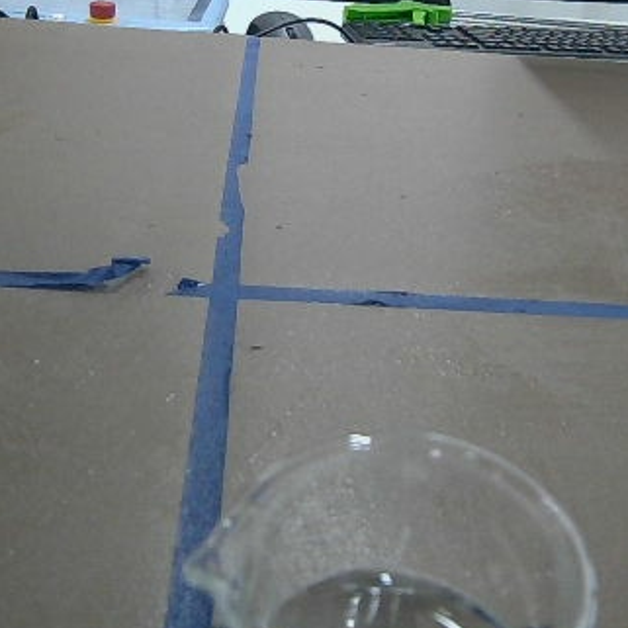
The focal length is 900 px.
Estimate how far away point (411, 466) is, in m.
0.25
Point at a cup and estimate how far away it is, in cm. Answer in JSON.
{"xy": [405, 540], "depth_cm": 22.4}
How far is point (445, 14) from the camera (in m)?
1.29
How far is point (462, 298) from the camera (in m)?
0.35
